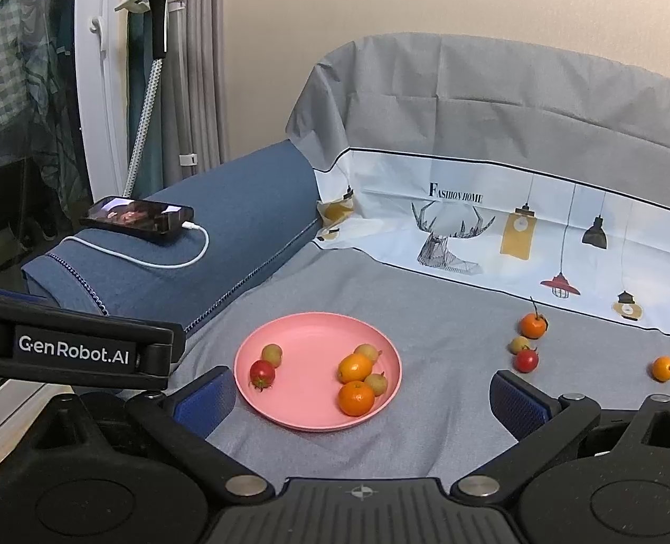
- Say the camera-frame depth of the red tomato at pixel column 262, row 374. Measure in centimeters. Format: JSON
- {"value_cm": 44.0}
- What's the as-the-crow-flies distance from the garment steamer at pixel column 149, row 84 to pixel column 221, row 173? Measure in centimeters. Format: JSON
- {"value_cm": 37.1}
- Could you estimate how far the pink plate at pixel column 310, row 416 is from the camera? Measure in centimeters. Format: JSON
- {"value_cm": 41.4}
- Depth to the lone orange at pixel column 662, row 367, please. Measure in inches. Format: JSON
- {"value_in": 16.4}
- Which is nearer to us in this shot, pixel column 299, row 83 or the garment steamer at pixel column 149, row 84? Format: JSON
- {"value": "garment steamer at pixel column 149, row 84"}
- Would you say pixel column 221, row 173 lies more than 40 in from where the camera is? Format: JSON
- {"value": false}
